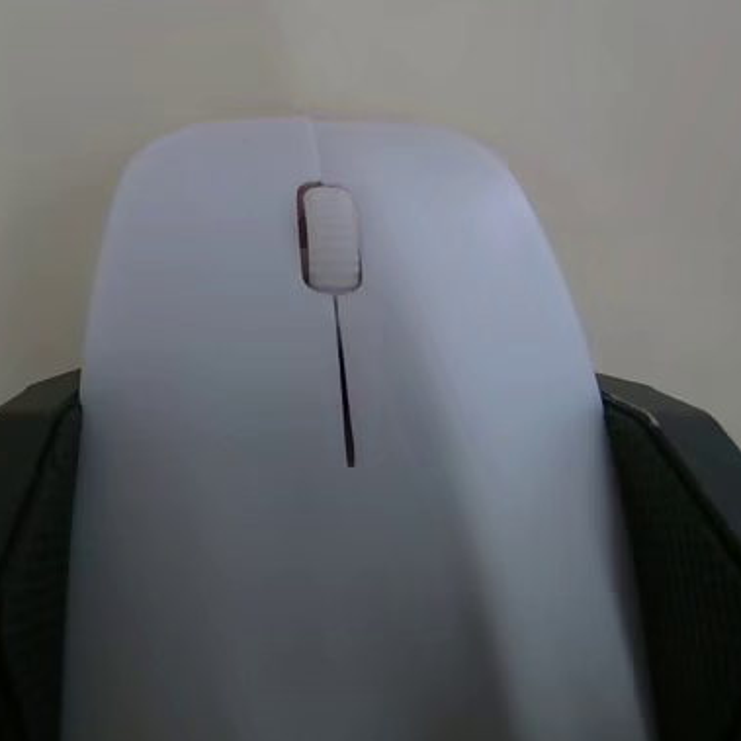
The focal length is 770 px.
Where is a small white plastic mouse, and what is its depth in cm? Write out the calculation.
Location: (350, 569)
Edges: (83, 449), (605, 449)
Apparent size = 605 − 83 = 522 px
Actual size ≈ 5.6 cm
Distance from the camera = focal length × actual size ÷ apparent size = 770 × 5.6 ÷ 522 = 8.3 cm
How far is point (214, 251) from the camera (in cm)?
9.3
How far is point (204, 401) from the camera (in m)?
0.084
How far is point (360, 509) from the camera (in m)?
0.078
